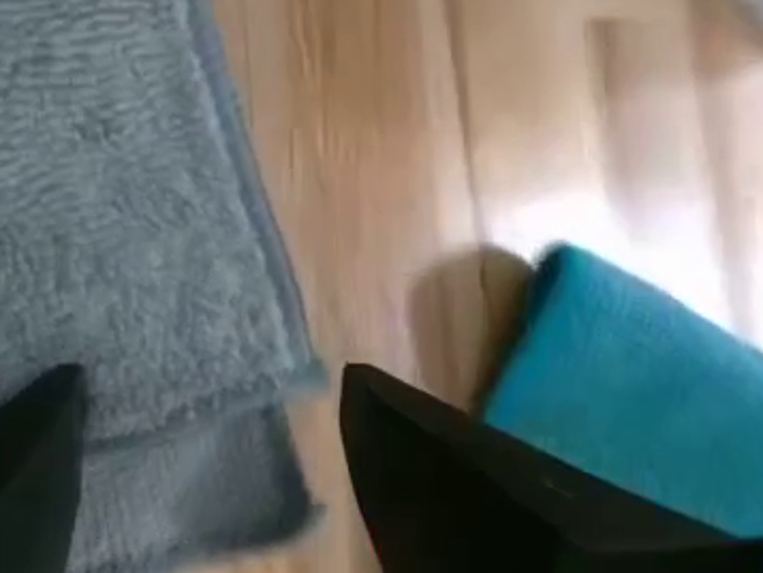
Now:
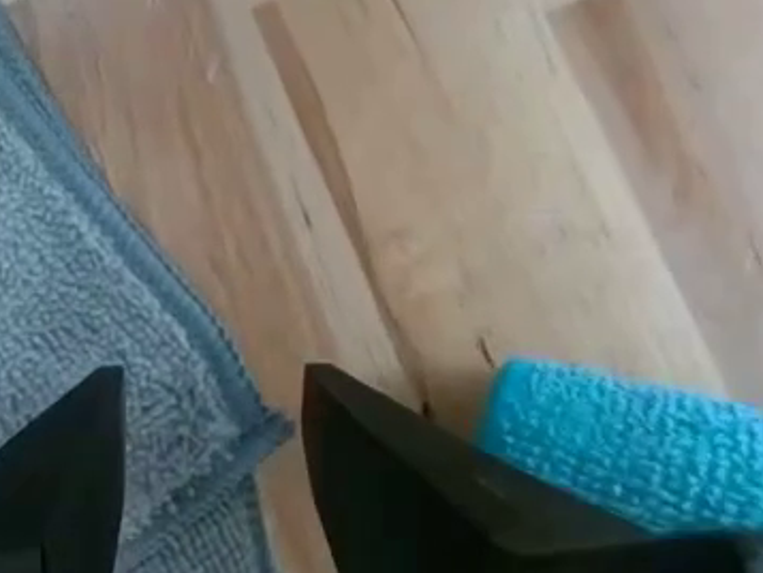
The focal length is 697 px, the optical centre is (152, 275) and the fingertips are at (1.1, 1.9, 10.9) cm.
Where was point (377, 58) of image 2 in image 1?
out of view
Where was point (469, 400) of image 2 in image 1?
[521, 277]
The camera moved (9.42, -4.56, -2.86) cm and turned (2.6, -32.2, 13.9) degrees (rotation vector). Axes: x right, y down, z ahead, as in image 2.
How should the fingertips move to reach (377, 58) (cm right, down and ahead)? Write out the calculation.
Match in image 1: out of view, so can't triangulate
Estimated depth: about 12.6 cm
Right of the camera = (x - centre x) * depth / focal length = (377 - 152) * 12.6 / 697 = 4.1 cm
Down from the camera = (y - centre y) * depth / focal length = (58 - 275) * 12.6 / 697 = -3.9 cm
Offset = (right, down, depth) - fingertips = (4.1, -3.9, 12.6) - (1.1, 1.9, 10.9) = (3.0, -5.8, 1.7) cm
Between the fingers? no
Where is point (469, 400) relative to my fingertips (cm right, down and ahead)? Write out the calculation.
Match in image 1: (521, 277)
Lens distortion: small
Corrected for the turn = (521, 277) rotated by (-2.6, 32.2, -13.9) degrees = (1335, 94)
Parallax in x = 1335 - 469 = 866 px
Pixels from centre = 1335 - 152 = 1183 px
Depth = (focal length * move right - pixels from centre * move ahead) / parallax = (697 * 9.42 - 1183 * (-2.86)) / 866 = (6565.74 - (-3383.38)) / 866 = 9949.12 / 866 = 11.5 cm
Right of the camera = (x - centre x) * depth / focal length = (469 - 152) * 11.5 / 697 = 5.2 cm
Down from the camera = (y - centre y) * depth / focal length = (400 - 275) * 11.5 / 697 = 2.1 cm
Offset = (right, down, depth) - fingertips = (5.2, 2.1, 11.5) - (1.1, 1.9, 10.9) = (4.1, 0.2, 0.6) cm
Between the fingers? maybe
